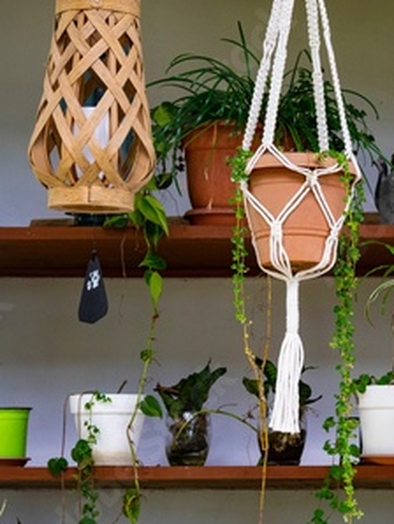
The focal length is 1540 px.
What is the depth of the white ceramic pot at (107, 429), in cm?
348.6
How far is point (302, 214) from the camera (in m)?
2.947
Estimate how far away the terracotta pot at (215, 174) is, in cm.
345.7
